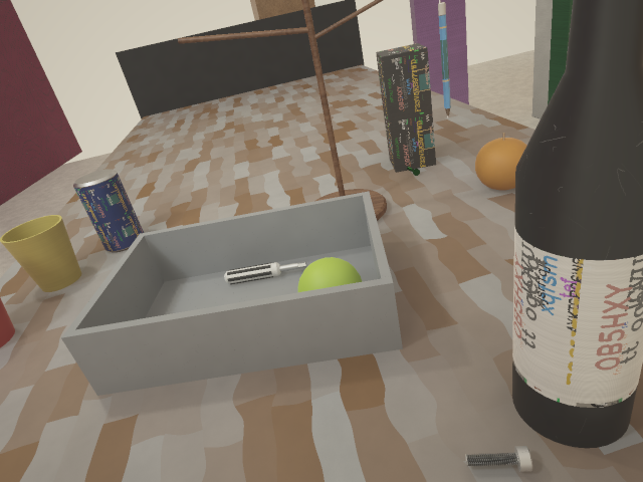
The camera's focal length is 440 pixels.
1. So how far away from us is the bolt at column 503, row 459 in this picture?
28.8 centimetres
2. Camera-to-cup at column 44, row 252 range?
60.9 centimetres
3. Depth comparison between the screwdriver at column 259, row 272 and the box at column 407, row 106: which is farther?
the box
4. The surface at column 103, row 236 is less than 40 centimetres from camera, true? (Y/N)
N
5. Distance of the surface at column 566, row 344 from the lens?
25.9 centimetres
